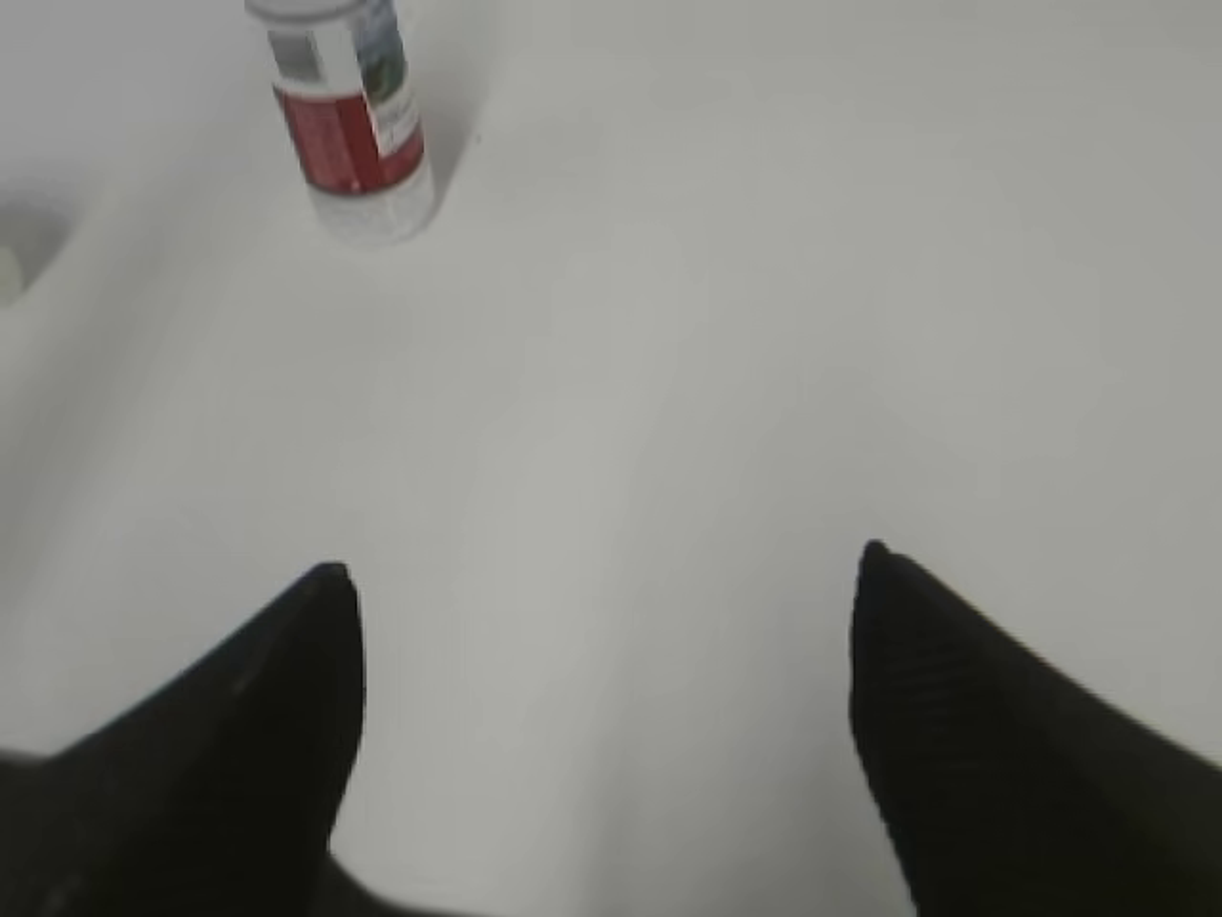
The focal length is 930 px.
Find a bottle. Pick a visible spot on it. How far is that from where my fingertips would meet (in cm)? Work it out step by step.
Where the fingertips would meet: at (606, 619), depth ≈ 12.1 cm
Bottle: at (346, 113), depth ≈ 42.1 cm
Forward = object depth − fingertip depth = 42.1 − 12.1 = 30.0 cm
Right of the fingertips ≈ -11.9 cm
Down from the fingertips ≈ -16.4 cm
Straight-line distance = √(forward² + right² + down²) = √(30.0² + (-11.9)² + (-16.4)²) = 36.2 cm
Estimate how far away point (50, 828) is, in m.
0.067
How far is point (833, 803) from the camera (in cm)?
32.3
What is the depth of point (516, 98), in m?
0.557
